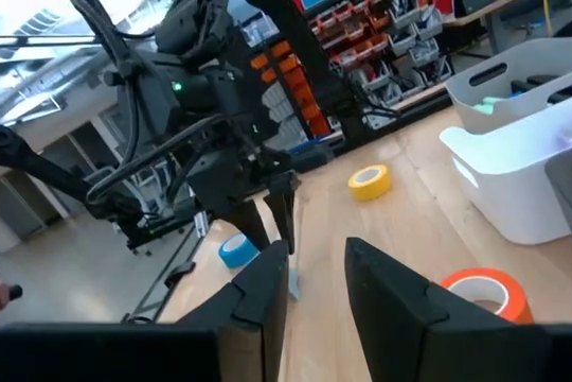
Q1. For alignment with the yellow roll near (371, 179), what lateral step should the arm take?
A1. 11.8 cm right

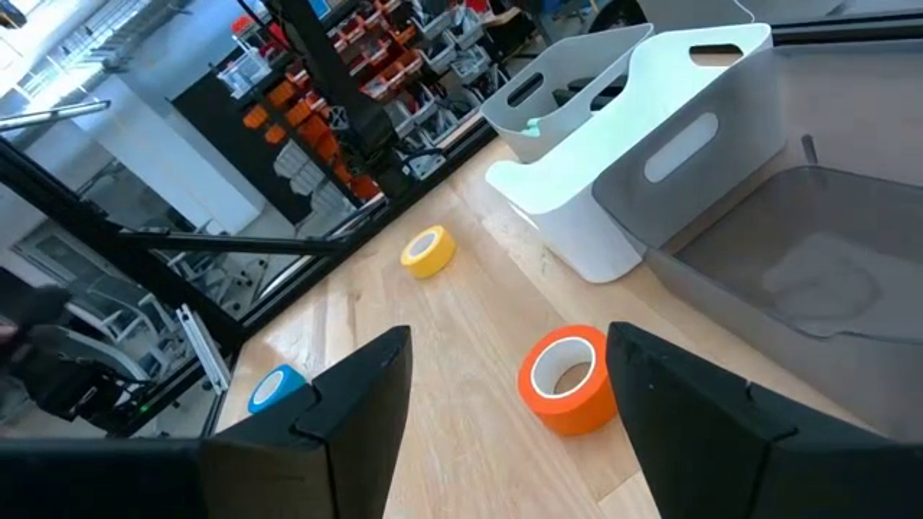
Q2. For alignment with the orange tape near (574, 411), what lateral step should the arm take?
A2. 5.0 cm right

